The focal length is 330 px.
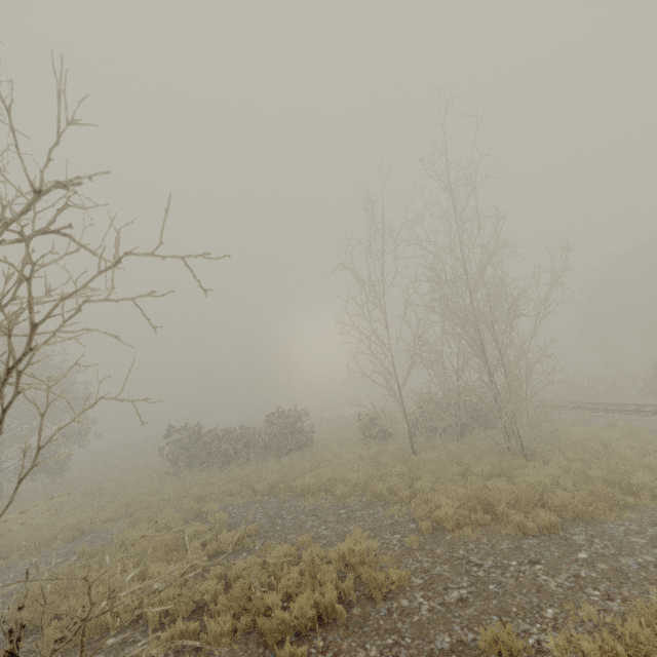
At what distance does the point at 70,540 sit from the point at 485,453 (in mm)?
18006

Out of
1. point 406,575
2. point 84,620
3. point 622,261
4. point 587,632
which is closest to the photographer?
point 84,620

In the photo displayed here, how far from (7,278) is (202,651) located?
697 centimetres

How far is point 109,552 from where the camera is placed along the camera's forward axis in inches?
410

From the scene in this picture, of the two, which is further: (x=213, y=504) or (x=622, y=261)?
(x=622, y=261)

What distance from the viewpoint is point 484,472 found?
1216 centimetres

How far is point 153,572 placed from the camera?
8359 millimetres

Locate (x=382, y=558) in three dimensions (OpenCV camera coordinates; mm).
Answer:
(1315, 5623, 8016)

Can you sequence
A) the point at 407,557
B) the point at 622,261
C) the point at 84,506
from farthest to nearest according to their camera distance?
the point at 622,261, the point at 84,506, the point at 407,557

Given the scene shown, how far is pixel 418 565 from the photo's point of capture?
7.66 m

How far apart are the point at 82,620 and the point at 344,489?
40.2ft

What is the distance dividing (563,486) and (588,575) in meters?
4.58

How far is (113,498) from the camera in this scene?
18.3m

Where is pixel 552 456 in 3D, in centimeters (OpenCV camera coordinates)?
(879, 501, 1287)

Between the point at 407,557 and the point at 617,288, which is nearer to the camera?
the point at 407,557

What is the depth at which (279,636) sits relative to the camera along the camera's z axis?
236 inches

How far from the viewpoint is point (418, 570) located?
7.45 meters

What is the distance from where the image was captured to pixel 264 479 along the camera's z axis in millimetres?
16547

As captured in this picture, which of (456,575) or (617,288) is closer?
(456,575)

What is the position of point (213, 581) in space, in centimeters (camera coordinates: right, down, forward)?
(-268, 588, 763)

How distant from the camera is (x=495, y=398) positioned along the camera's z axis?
14.9m

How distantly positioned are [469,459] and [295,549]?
8.63 meters
